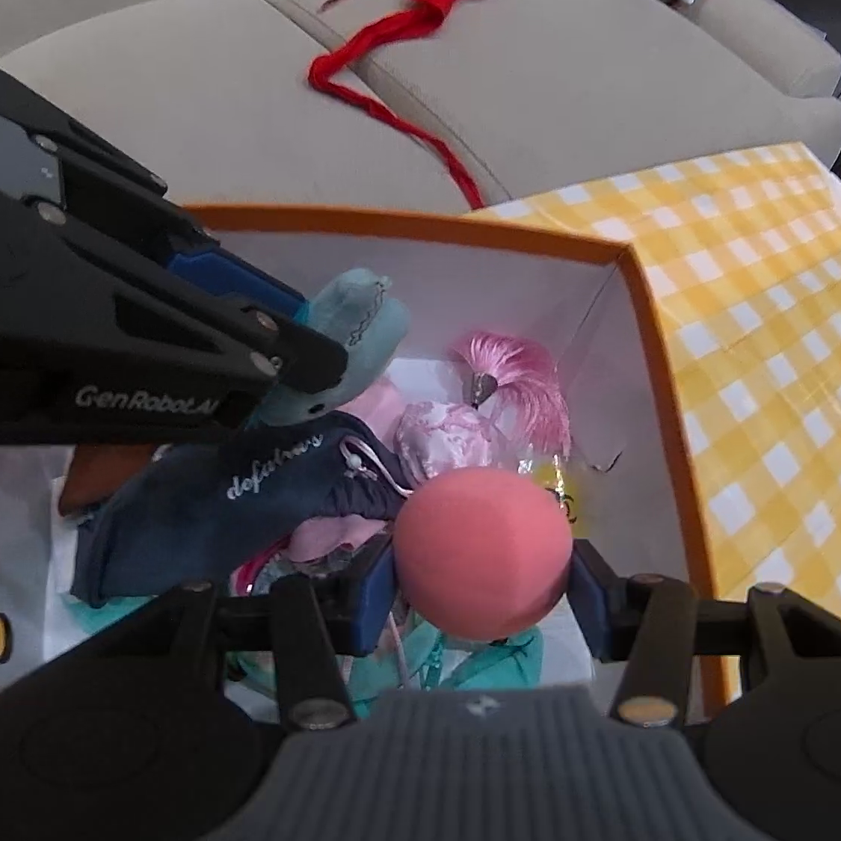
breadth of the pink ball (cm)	4.3
